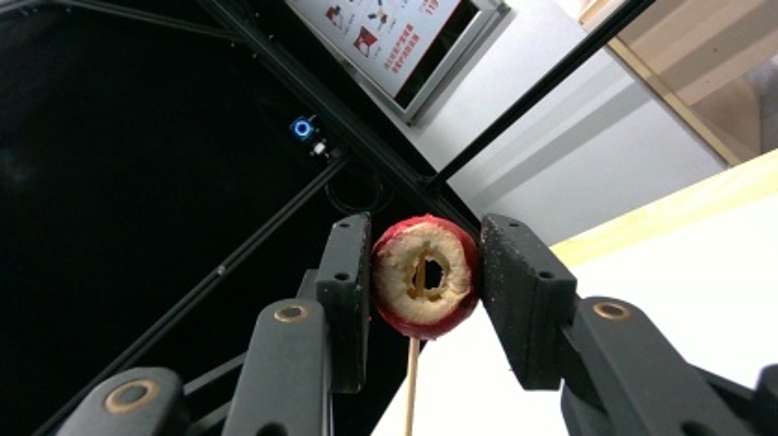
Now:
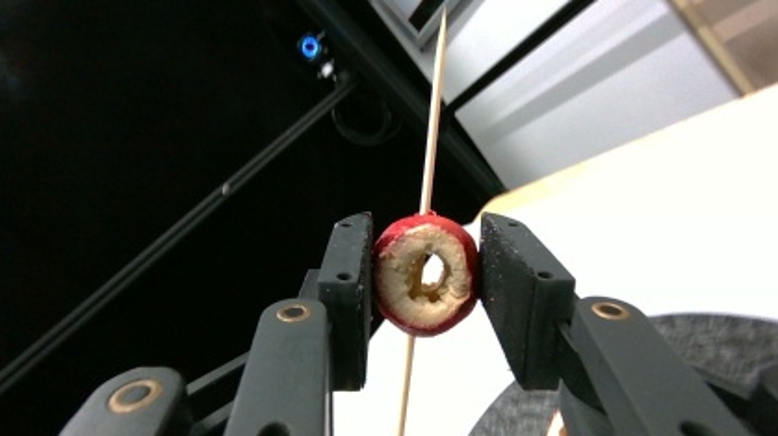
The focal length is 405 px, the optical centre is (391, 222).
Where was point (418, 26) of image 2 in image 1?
[404, 104]
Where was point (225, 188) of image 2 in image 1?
[221, 269]
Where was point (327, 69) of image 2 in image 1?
[320, 148]
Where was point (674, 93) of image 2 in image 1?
[652, 153]
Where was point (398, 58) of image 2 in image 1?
[387, 133]
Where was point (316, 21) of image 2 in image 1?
[308, 104]
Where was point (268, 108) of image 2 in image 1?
[263, 188]
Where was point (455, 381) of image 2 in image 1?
out of view
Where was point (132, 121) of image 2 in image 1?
[130, 208]
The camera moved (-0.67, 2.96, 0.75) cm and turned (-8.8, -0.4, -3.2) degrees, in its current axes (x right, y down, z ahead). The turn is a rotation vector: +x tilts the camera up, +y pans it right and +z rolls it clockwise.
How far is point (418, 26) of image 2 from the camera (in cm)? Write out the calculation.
In image 1: (404, 104)
Lens distortion: small
Without the rotation = (404, 104) rotated by (8.8, 0.4, 3.2) degrees = (416, 34)
Parallax in y = 34 − 26 = 8 px, too small to triangulate
Depth by eye ≈ 162.8 cm
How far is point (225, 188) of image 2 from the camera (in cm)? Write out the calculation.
In image 1: (221, 269)
Lens distortion: small
Without the rotation = (221, 269) rotated by (8.8, 0.4, 3.2) degrees = (224, 197)
Parallax in y = 197 − 188 = 9 px, too small to triangulate
Depth by eye ≈ 123.9 cm
